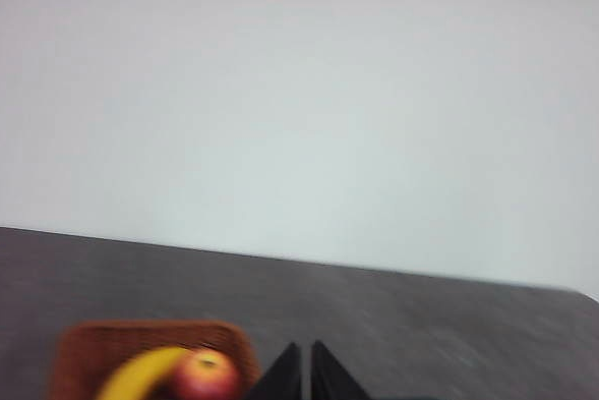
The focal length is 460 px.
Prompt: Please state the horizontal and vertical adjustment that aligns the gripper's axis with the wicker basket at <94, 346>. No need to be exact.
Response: 23 centimeters to the left / 20 centimeters down

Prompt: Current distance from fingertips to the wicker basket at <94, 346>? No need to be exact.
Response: 44 centimeters

